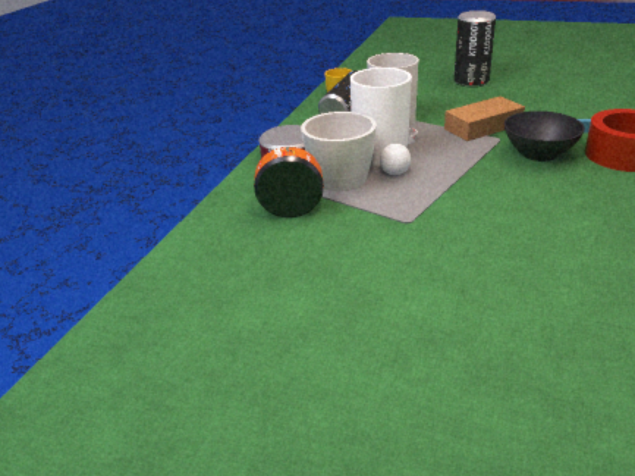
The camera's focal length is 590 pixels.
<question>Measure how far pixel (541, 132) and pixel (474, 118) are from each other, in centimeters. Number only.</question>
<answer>10.1</answer>
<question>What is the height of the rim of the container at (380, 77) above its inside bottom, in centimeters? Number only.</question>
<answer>11.2</answer>
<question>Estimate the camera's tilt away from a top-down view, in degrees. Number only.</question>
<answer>57</answer>
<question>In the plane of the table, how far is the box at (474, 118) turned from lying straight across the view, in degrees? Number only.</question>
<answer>27</answer>
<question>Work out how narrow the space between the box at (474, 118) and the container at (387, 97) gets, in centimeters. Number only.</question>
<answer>9.1</answer>
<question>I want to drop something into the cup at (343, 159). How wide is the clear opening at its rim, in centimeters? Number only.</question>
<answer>8.9</answer>
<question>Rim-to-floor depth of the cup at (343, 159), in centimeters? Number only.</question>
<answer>7.5</answer>
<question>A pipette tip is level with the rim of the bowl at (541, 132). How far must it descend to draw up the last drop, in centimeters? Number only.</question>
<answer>4.1</answer>
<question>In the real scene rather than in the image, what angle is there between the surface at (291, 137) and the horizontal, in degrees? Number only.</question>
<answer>0</answer>
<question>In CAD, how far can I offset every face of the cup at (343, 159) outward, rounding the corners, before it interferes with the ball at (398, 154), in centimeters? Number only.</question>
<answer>1.4</answer>
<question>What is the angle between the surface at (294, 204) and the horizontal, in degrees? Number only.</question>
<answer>90</answer>
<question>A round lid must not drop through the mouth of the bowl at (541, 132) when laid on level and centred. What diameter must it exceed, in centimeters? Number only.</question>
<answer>10.2</answer>
